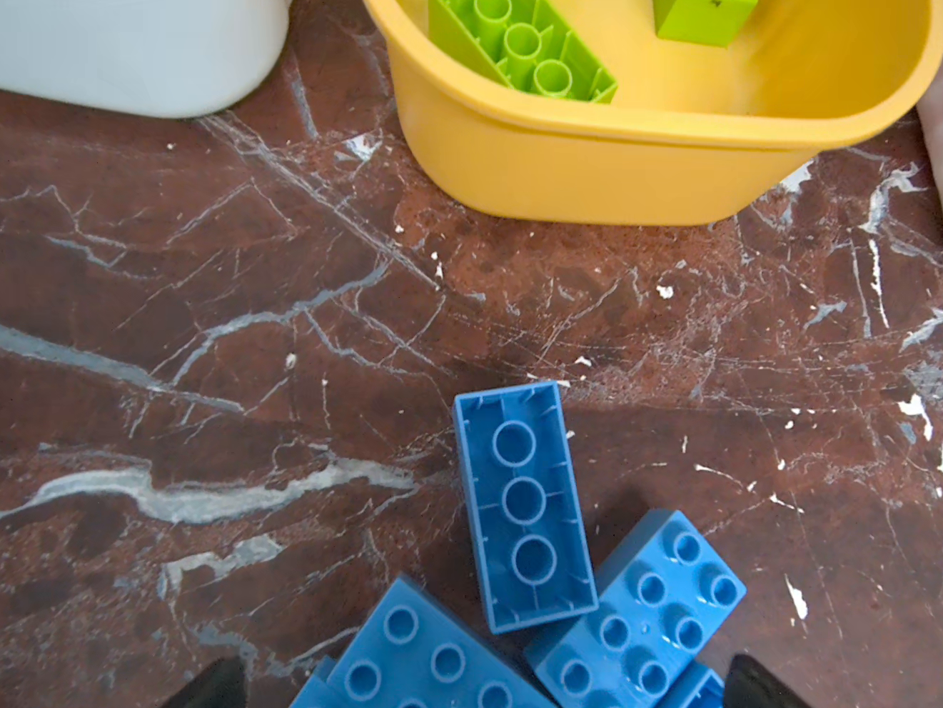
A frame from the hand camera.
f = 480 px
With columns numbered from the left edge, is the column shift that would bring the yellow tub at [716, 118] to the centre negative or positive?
negative

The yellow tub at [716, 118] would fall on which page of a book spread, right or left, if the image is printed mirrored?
left

